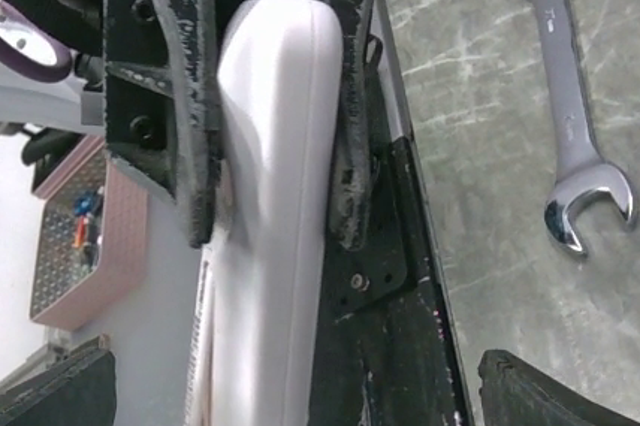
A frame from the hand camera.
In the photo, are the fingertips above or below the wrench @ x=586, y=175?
Below.
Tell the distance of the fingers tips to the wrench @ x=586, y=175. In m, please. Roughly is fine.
0.26 m.
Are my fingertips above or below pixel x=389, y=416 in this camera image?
Above.
